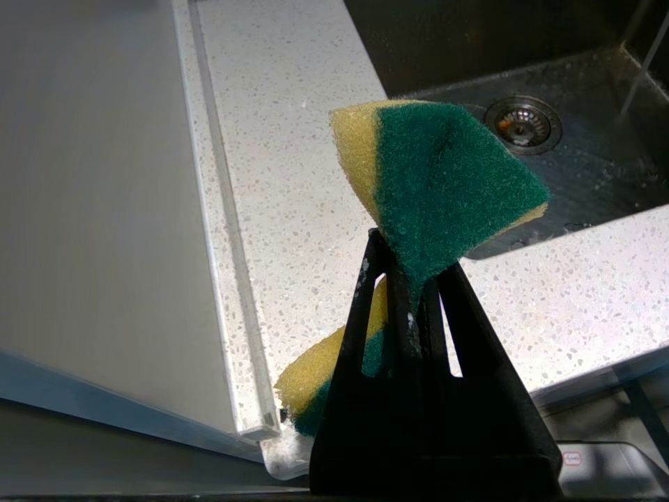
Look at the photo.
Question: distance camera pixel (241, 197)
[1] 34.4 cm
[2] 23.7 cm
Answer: [1] 34.4 cm

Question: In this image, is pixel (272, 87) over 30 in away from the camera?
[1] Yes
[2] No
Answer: [2] No

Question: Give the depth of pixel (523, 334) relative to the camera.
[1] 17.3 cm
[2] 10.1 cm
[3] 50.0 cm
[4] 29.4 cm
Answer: [4] 29.4 cm

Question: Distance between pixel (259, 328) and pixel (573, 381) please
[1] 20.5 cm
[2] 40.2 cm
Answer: [1] 20.5 cm

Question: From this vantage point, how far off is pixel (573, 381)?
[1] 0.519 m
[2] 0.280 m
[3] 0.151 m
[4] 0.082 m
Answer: [2] 0.280 m

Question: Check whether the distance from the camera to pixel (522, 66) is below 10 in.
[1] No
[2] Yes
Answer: [1] No

